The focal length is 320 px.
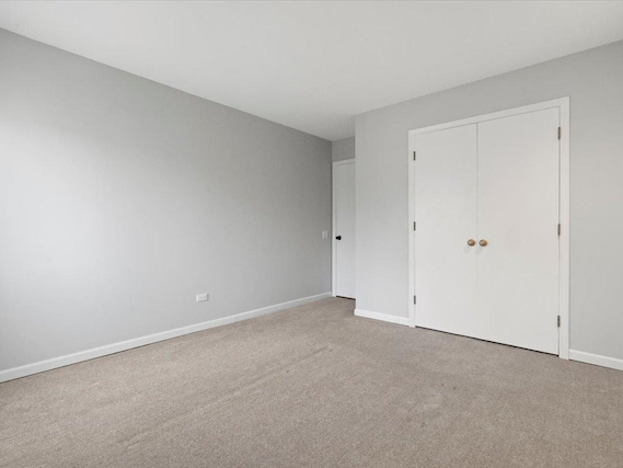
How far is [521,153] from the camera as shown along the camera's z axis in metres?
3.00

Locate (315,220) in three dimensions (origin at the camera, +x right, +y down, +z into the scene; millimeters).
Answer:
(71, -208, 5161)

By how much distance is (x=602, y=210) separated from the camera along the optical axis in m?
2.64

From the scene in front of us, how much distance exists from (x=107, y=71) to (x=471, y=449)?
3.92 m

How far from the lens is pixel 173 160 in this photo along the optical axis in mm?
3407

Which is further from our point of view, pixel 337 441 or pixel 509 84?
pixel 509 84

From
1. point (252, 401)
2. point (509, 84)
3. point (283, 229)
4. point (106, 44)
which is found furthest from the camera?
point (283, 229)

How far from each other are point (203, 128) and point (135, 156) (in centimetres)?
85

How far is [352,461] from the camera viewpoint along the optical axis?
1.57 m

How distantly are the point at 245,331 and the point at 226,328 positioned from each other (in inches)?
11.4

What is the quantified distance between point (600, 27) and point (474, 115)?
1.05 meters

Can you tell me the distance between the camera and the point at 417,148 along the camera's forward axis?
12.0ft

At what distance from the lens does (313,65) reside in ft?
9.61

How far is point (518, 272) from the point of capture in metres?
3.04

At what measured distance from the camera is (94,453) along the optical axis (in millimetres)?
1634

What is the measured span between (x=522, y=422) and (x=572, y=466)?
34 centimetres

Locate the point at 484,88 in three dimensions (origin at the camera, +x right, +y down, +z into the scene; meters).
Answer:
(1.71, -1.44, 3.21)

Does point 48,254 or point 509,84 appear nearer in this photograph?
point 48,254

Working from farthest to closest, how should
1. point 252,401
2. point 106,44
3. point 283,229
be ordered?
point 283,229 > point 106,44 > point 252,401

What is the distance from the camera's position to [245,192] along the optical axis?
414 cm

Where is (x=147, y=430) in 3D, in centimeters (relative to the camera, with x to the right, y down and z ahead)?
(-93, 111, 182)

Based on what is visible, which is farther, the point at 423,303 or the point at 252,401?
the point at 423,303

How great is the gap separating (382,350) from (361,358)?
1.02 feet
